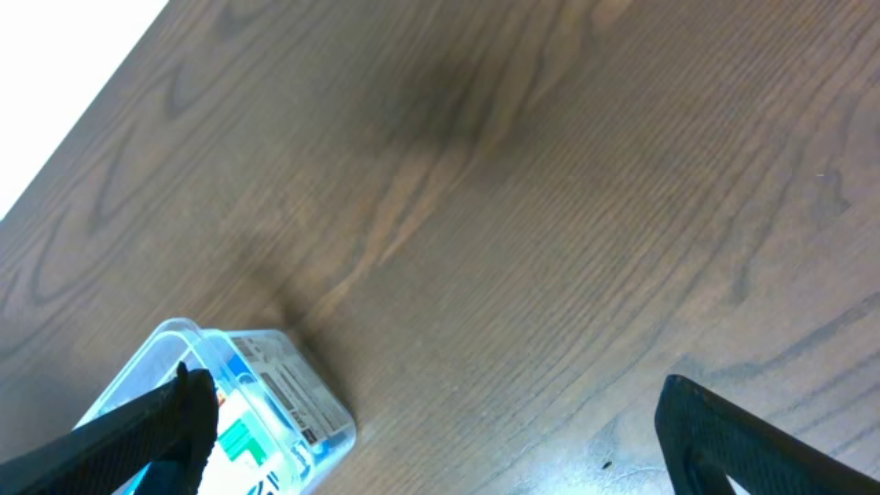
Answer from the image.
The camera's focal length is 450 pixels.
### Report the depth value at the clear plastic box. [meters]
0.271 m.

